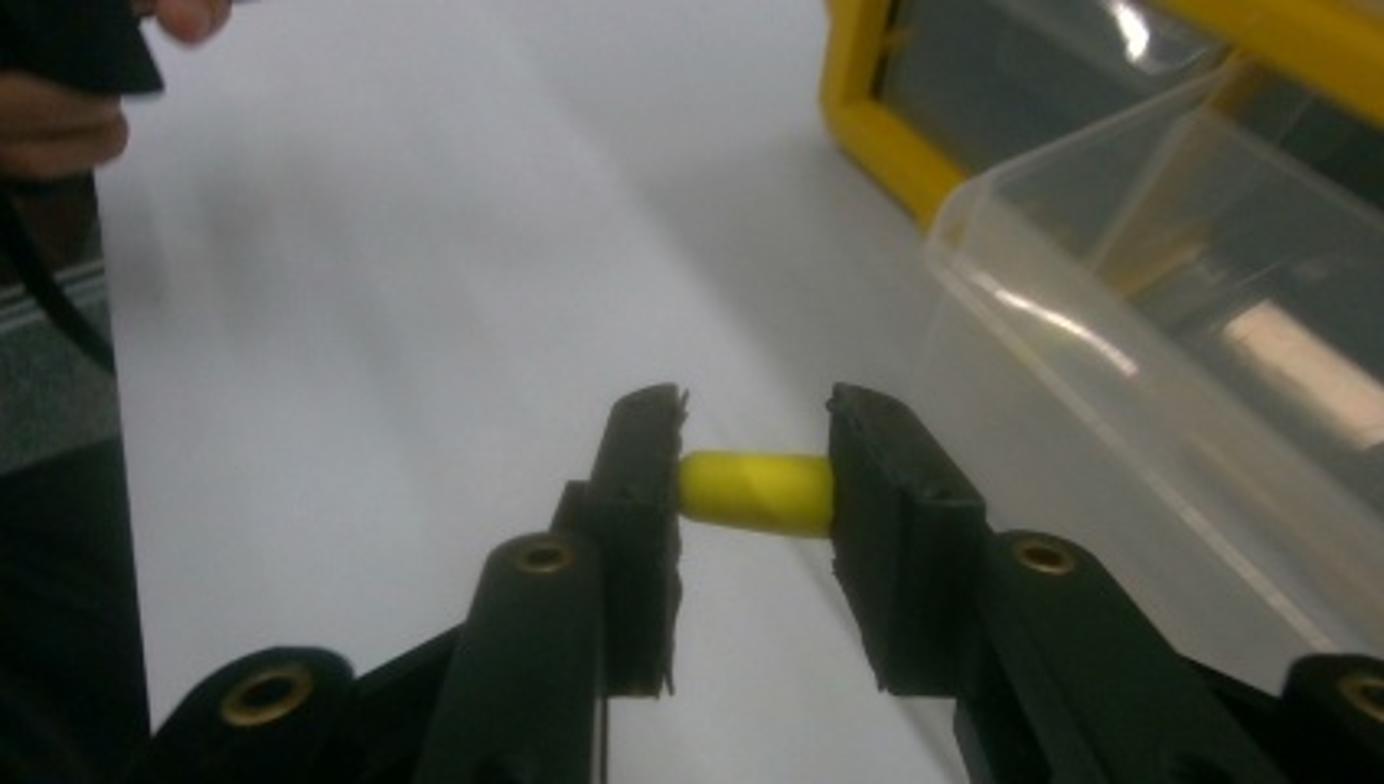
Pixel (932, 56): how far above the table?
5.4 centimeters

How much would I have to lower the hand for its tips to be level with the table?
10.2 centimeters

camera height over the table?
20.0 centimeters

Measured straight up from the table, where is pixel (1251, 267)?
7.6 centimeters

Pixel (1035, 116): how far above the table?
6.0 centimeters

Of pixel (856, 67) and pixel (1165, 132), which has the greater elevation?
pixel (1165, 132)

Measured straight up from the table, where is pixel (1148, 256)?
6.3 centimeters

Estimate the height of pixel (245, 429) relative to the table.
0.0 centimeters

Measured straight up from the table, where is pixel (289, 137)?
0.0 centimeters

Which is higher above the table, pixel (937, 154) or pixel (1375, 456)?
pixel (1375, 456)

